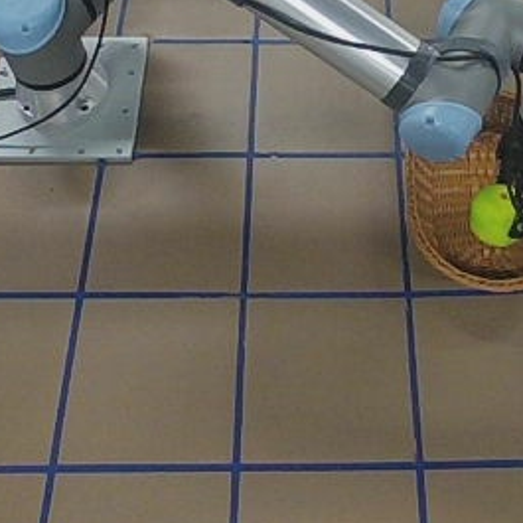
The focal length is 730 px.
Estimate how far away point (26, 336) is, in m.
1.035
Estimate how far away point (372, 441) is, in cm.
96.2
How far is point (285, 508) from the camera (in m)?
0.923
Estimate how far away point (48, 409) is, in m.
0.983
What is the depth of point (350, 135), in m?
1.203
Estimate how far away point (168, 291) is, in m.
1.071
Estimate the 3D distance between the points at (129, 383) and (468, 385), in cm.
46.7
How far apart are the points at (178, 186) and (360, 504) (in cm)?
54.2
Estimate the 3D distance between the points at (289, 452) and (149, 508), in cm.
18.9
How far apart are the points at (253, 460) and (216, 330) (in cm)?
18.7
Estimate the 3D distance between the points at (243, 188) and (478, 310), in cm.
40.5
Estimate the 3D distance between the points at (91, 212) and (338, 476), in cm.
54.3
